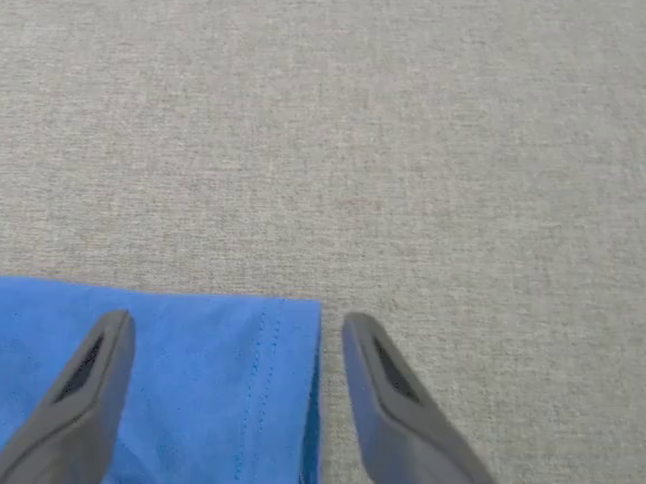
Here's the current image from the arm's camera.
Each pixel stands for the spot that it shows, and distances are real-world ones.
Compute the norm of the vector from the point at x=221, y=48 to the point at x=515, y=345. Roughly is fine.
18 cm
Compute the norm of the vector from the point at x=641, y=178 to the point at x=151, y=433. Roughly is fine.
21 cm
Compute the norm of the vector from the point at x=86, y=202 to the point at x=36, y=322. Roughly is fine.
5 cm
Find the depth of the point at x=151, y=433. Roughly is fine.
16 cm
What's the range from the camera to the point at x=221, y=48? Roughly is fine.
26 cm
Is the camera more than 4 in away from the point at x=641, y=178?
yes
